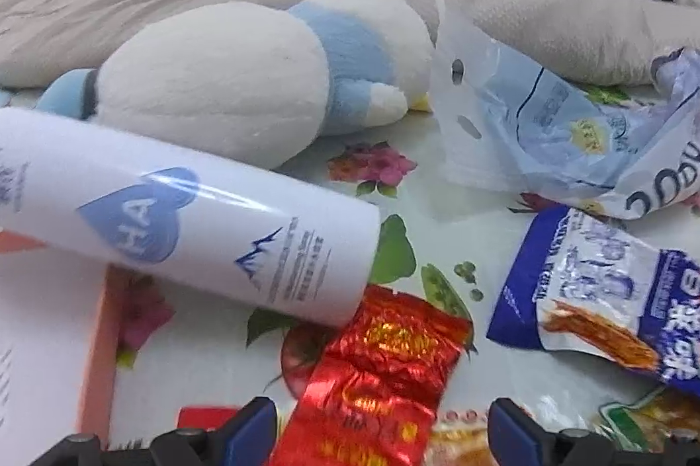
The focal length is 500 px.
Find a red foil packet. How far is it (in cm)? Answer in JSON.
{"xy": [352, 443], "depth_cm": 18.8}
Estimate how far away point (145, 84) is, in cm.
20.4
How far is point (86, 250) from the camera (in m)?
0.186
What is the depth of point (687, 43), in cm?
42.1
